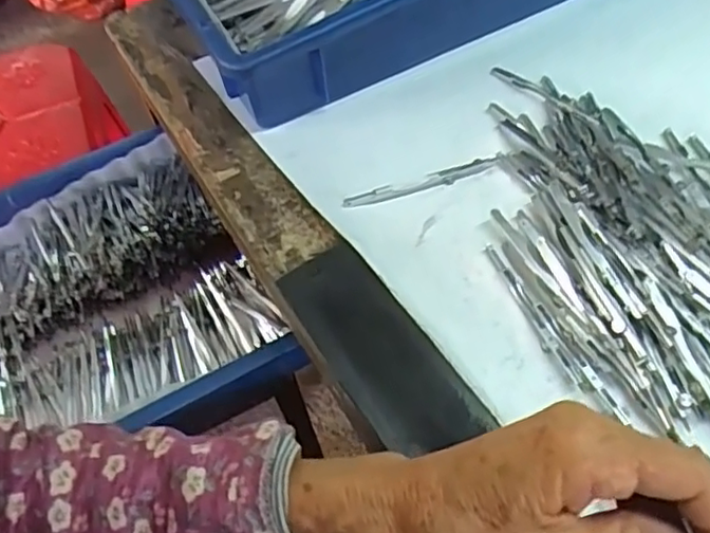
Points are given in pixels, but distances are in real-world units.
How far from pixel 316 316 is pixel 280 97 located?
18.5 centimetres

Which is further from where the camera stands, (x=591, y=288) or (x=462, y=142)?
(x=462, y=142)

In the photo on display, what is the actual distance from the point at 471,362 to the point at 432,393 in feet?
0.098

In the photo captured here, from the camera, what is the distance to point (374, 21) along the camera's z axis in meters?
0.463

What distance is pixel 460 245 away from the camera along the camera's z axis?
42.1 centimetres

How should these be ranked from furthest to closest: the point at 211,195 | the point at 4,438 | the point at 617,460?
the point at 211,195 → the point at 4,438 → the point at 617,460

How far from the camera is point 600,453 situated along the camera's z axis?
0.209 m

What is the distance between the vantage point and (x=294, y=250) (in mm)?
436

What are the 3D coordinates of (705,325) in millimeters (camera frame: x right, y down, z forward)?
(189, 32, 361)

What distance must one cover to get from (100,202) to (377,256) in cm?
38.1

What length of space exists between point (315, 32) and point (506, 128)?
0.149 meters

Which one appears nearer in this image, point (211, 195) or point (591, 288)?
point (591, 288)

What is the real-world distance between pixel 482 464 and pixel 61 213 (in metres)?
0.574

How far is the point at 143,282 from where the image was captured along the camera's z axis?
0.637 m

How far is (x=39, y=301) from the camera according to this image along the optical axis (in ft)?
2.008

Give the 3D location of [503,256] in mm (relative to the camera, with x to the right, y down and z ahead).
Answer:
(91, -6, 412)

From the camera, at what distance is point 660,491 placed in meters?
0.211

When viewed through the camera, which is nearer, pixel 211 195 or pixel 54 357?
pixel 211 195

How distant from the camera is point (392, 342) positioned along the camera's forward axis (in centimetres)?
37.8

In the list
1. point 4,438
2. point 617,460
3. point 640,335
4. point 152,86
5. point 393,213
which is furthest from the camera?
point 152,86

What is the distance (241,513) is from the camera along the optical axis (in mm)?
250

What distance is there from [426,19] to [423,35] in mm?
16

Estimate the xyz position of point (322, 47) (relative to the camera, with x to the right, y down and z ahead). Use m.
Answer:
(-0.022, -0.148, 0.453)
